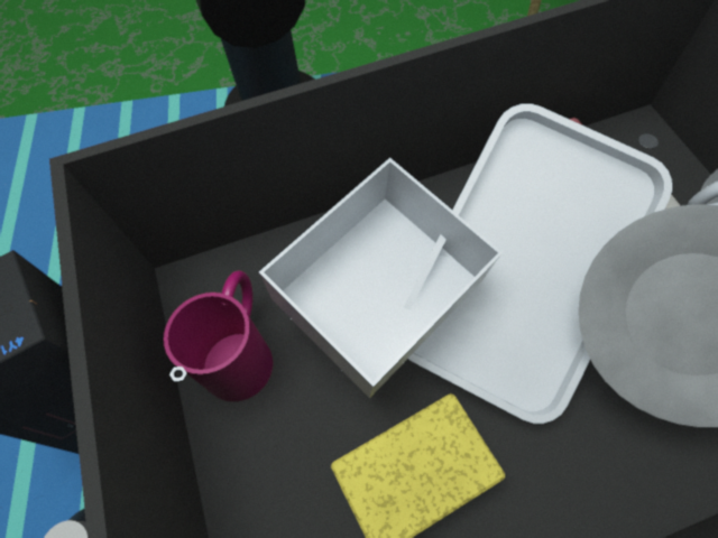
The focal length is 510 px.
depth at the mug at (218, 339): 475 millimetres
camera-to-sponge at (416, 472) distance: 389 millimetres
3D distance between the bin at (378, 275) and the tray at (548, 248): 148 millimetres
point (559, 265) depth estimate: 441 millimetres
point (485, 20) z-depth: 1680 millimetres
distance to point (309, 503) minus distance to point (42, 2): -1420 millimetres
